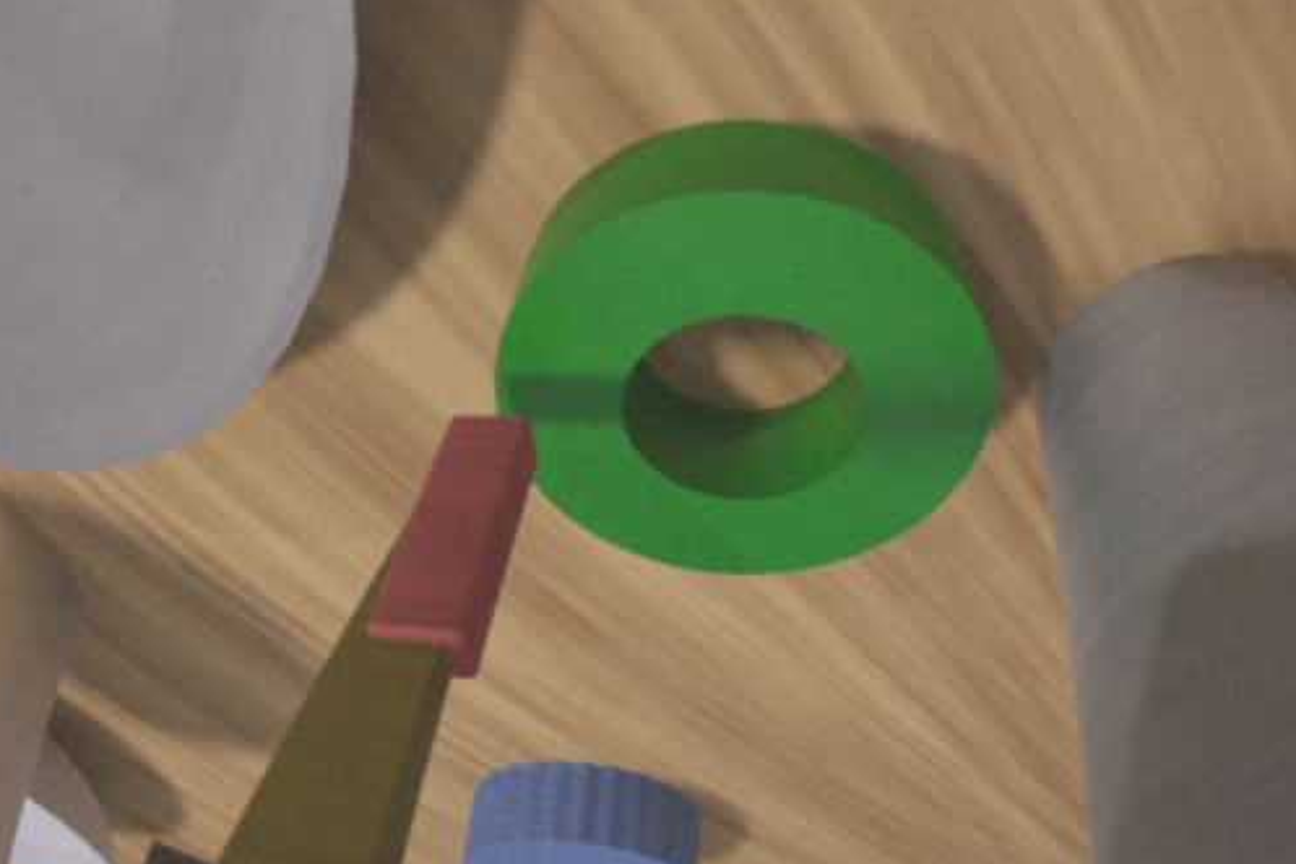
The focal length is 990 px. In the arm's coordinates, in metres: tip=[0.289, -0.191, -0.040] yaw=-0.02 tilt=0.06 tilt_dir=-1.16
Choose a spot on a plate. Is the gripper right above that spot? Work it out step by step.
Plate: pixel (14, 45)
Spot straight below the gripper: (869, 388)
Offset right in the image ≈ -0.118 m
Offset up in the image ≈ 0.051 m
Image right, in the arm's axes = (cos(yaw), sin(yaw)) = (cos(-0.02), sin(-0.02)) = (1.000, -0.020)
Image up, in the arm's axes = (-sin(yaw), cos(yaw)) = (0.020, 1.000)
Move = offset right * image right + offset up * image up = -0.118 * (1.000, -0.020) + 0.051 * (0.020, 1.000) = (-0.117, 0.053) m
New position = tip + move = (0.289, -0.191) + (-0.117, 0.053) = (0.172, -0.138) m
Length of the move = sqrt((-0.117)^2 + 0.053^2) = 0.128 m
Lined up (within 0.02 m)? 0.128 >= 0.02, so no
